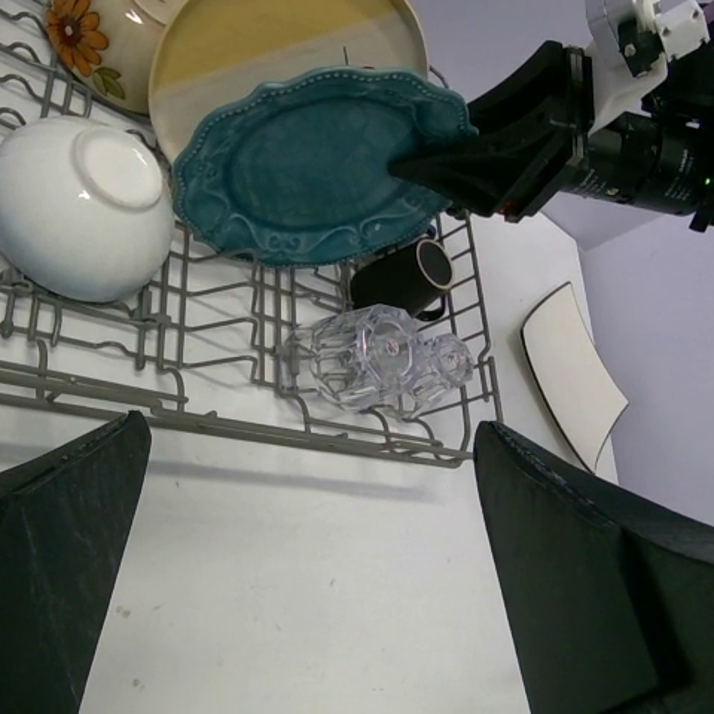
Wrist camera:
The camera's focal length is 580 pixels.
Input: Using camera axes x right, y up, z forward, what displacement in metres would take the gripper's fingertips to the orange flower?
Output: (-0.174, 0.247, 0.253)
